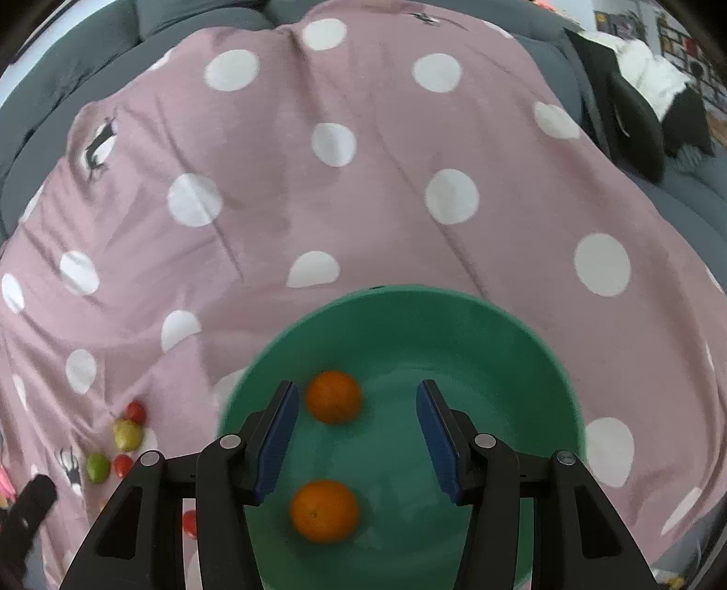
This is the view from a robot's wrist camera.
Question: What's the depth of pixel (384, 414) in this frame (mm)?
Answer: 209 mm.

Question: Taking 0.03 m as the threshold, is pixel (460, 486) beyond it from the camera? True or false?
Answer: True.

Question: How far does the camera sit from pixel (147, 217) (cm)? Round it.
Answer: 26 cm.

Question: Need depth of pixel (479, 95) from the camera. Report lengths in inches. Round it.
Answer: 11 in.

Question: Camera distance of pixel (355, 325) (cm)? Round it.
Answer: 21 cm.

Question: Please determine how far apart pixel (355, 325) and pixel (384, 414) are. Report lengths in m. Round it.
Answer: 0.07 m.

